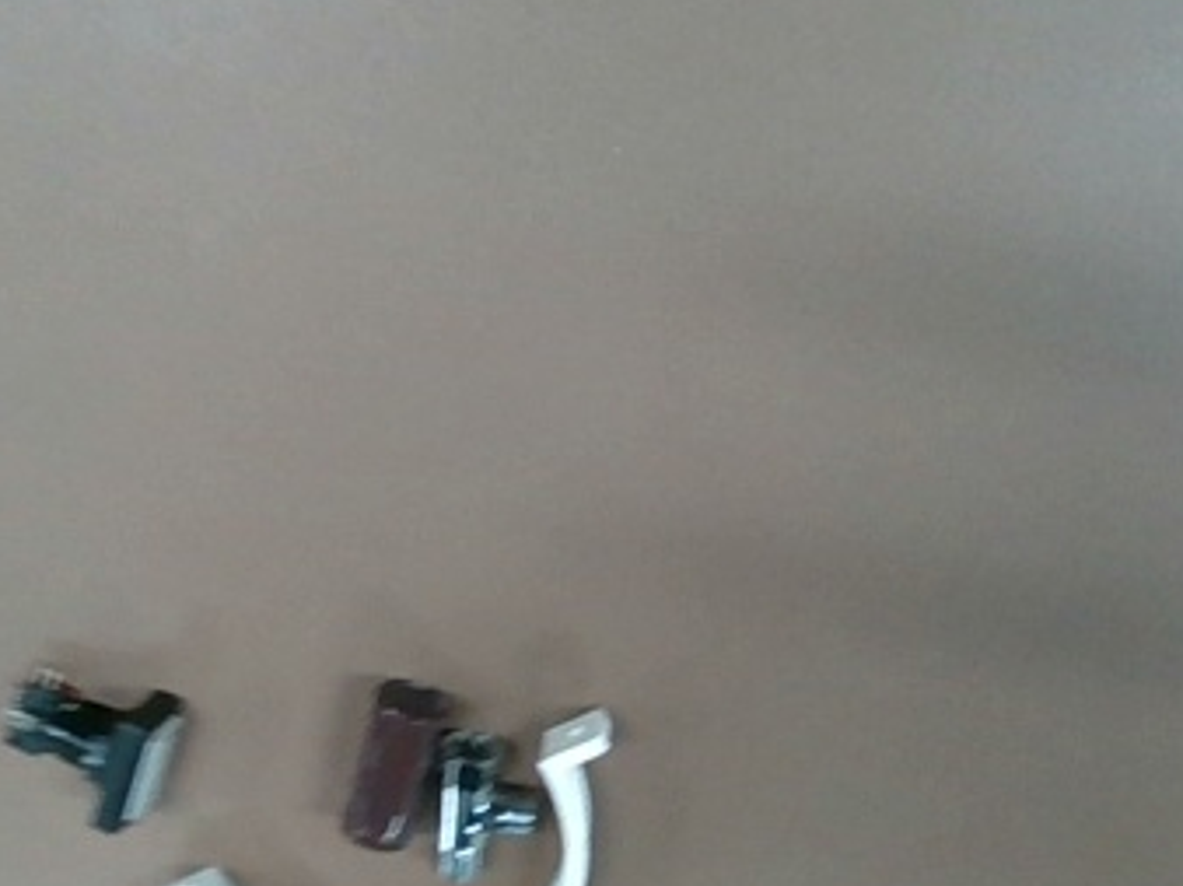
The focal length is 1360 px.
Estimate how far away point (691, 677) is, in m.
0.519
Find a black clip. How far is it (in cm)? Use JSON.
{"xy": [96, 744], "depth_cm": 52.7}
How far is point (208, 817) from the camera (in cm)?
55.6
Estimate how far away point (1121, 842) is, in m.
0.528
